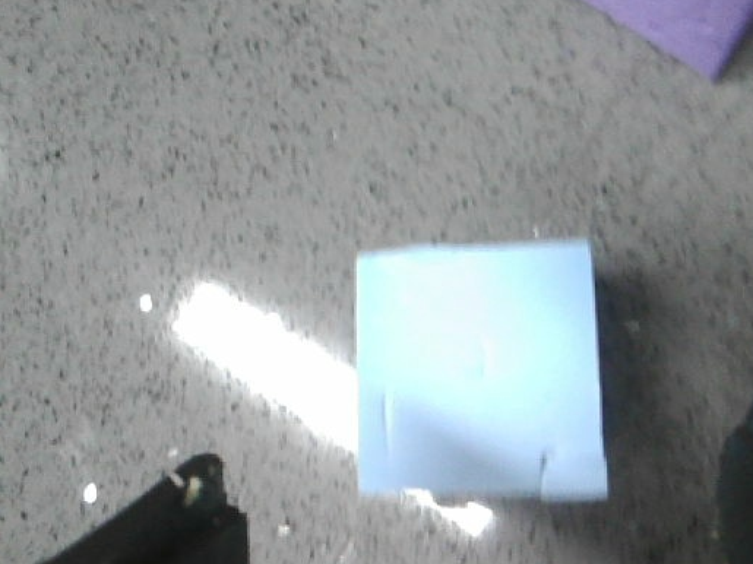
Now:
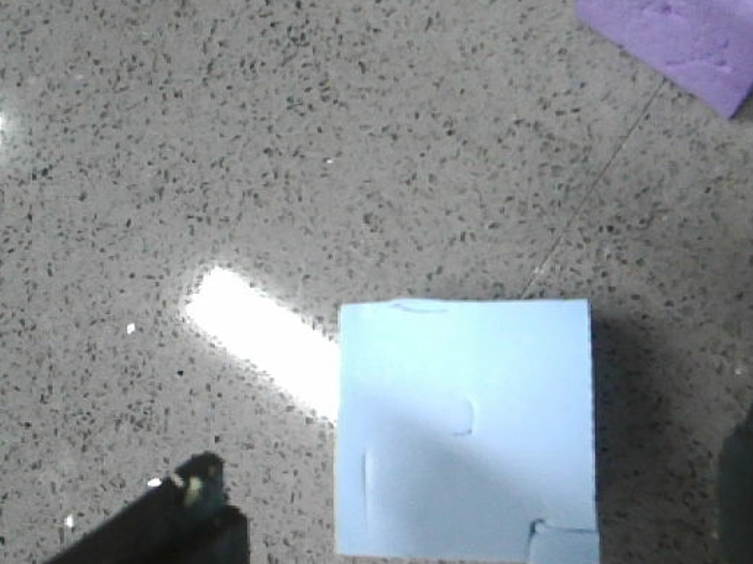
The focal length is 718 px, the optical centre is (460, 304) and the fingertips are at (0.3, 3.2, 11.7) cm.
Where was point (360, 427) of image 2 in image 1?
[379, 369]
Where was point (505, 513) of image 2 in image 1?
[517, 444]
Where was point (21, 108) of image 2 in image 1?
[32, 93]
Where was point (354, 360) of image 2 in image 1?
[371, 305]
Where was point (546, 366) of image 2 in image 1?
[550, 305]
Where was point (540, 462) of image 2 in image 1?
[549, 396]
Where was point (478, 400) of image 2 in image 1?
[489, 339]
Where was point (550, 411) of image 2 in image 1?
[556, 347]
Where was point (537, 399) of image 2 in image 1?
[544, 336]
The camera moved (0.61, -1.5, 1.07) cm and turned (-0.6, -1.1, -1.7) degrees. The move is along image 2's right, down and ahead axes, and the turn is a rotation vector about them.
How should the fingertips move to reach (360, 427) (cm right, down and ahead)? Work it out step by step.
Match in image 1: (379, 369)
Lens distortion: small
Corrected for the turn = (379, 369) rotated by (0.6, 1.1, 1.7) degrees = (391, 359)
Parallax in y = 359 − 427 = -68 px
Pixels from centre = 359 − 304 = 55 px
Depth = (focal length × move down − pixels from centre × move ahead) / parallax = (718 × (-1.5) − 55 × 1.07) / (-68) = (-1077 − 58.85) / (-68) = -1135.85 / (-68) = 16.7 cm
Right of the camera = (x − centre x) × depth / focal length = (360 − 460) × 16.7 / 718 = -2.3 cm
Down from the camera = (y − centre y) × depth / focal length = (427 − 304) × 16.7 / 718 = 2.9 cm
Offset = (right, down, depth) − fingertips = (-2.3, 2.9, 16.7) − (0.3, 3.2, 11.7) = (-2.6, -0.3, 5.0) cm
Between the fingers? no
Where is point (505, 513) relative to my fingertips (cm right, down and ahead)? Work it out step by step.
Match in image 1: (517, 444)
Lens distortion: small
Corrected for the turn = (517, 444) rotated by (0.6, 1.1, 1.7) degrees = (527, 438)
Parallax in y = 438 − 513 = -75 px
Pixels from centre = 438 − 304 = 134 px
Depth = (focal length × move down − pixels from centre × move ahead) / parallax = (718 × (-1.5) − 134 × 1.07) / (-75) = (-1077 − 143.38) / (-75) = -1220.38 / (-75) = 16.3 cm
Right of the camera = (x − centre x) × depth / focal length = (505 − 460) × 16.3 / 718 = 1.0 cm
Down from the camera = (y − centre y) × depth / focal length = (513 − 304) × 16.3 / 718 = 4.7 cm
Offset = (right, down, depth) − fingertips = (1.0, 4.7, 16.3) − (0.3, 3.2, 11.7) = (0.7, 1.5, 4.6) cm
Between the fingers? no
